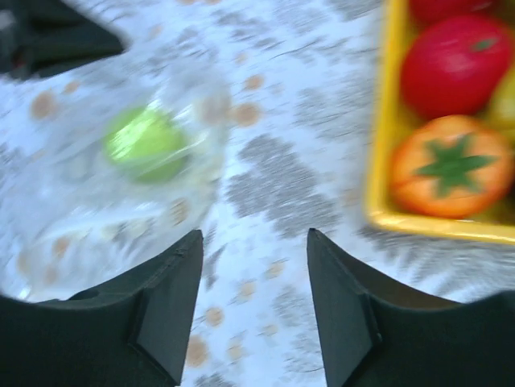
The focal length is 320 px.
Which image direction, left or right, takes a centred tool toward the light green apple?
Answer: left
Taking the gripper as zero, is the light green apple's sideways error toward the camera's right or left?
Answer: left
